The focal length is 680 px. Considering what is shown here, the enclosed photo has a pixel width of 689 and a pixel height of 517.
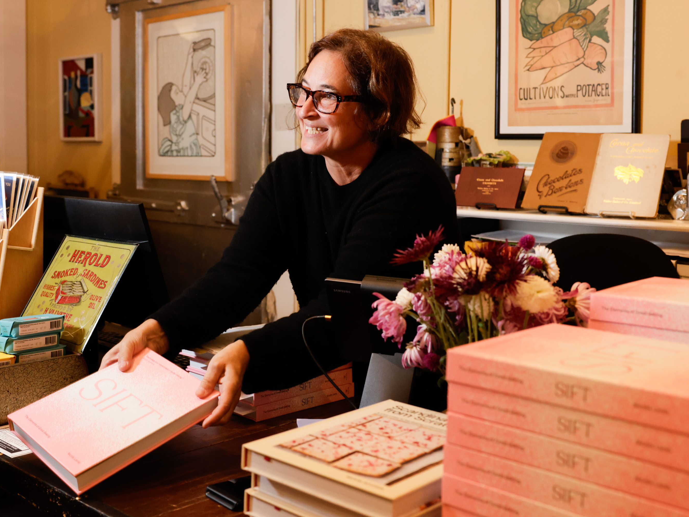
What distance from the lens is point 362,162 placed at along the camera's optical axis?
5.28 feet

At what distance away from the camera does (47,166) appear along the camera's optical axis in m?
4.90

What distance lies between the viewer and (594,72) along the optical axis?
2.69 m

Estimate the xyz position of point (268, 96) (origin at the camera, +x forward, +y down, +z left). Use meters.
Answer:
(3.61, -0.85, 0.40)

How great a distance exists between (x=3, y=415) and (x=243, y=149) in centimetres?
259

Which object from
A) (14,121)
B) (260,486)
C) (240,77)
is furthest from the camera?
(14,121)

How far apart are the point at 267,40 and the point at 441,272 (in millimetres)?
3025

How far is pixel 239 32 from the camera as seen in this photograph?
3671 millimetres

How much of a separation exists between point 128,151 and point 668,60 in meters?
3.18

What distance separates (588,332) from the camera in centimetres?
72

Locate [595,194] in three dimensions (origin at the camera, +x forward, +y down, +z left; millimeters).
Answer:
(2428, -230, -894)

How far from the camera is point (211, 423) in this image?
1.18m

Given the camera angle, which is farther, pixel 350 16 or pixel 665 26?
pixel 350 16

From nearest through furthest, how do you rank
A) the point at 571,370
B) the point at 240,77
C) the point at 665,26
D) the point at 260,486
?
the point at 571,370 < the point at 260,486 < the point at 665,26 < the point at 240,77

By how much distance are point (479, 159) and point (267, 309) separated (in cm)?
149

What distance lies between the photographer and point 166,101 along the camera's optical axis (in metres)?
4.10

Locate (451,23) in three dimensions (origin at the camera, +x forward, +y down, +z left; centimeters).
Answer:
(308, -106, -48)

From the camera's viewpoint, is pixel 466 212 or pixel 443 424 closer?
pixel 443 424

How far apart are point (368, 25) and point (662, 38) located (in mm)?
1369

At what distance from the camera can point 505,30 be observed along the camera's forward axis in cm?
290

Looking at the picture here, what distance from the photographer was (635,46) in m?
2.57

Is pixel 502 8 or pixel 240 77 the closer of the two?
pixel 502 8

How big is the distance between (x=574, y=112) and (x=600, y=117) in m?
0.11
